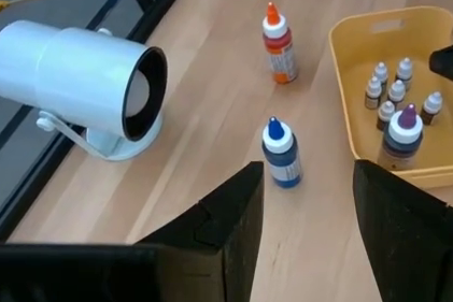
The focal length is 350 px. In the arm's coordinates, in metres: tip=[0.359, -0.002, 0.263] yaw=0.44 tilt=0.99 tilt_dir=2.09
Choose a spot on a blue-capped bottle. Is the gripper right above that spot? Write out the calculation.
Blue-capped bottle: pixel (281, 148)
Spot straight below the gripper: below the image
Error right in the image ≈ -0.022 m
Error up in the image ≈ 0.120 m
Image right, in the arm's axes = (cos(yaw), sin(yaw)) = (cos(0.44), sin(0.44)) = (0.905, 0.426)
Image up, in the arm's axes = (-sin(yaw), cos(yaw)) = (-0.426, 0.905)
Move = error right × image right + error up × image up = -0.022 × (0.905, 0.426) + 0.120 × (-0.426, 0.905) = (-0.071, 0.099) m
Goal = tip + move = (0.359, -0.002) + (-0.071, 0.099) = (0.288, 0.097) m
Distance to move = √((-0.071)² + 0.099²) = 0.122 m
Lined up (within 0.02 m)? 0.122 ≥ 0.02, so no
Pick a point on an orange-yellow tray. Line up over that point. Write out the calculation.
Orange-yellow tray: pixel (386, 36)
Spot straight below the gripper: below the image
Error right in the image ≈ 0.106 m
Error up in the image ≈ 0.279 m
Image right, in the arm's axes = (cos(yaw), sin(yaw)) = (cos(0.44), sin(0.44)) = (0.905, 0.426)
Image up, in the arm's axes = (-sin(yaw), cos(yaw)) = (-0.426, 0.905)
Move = error right × image right + error up × image up = 0.106 × (0.905, 0.426) + 0.279 × (-0.426, 0.905) = (-0.023, 0.298) m
Goal = tip + move = (0.359, -0.002) + (-0.023, 0.298) = (0.336, 0.296) m
Distance to move = √((-0.023)² + 0.298²) = 0.299 m
Lined up to begin with (within 0.02 m)? 0.299 ≥ 0.02, so no
